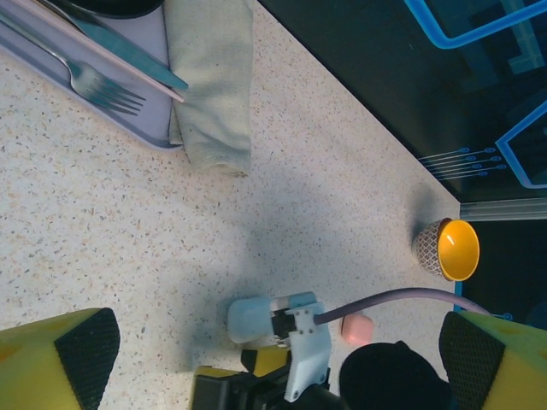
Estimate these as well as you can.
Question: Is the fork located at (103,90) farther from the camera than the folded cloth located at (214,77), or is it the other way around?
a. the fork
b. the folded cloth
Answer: b

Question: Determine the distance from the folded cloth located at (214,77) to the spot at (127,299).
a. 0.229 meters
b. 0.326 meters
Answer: a

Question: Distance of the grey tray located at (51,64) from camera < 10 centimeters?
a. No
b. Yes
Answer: a

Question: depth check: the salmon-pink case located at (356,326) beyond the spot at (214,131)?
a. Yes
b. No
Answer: a

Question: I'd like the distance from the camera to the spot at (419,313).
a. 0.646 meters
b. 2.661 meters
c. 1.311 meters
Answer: a

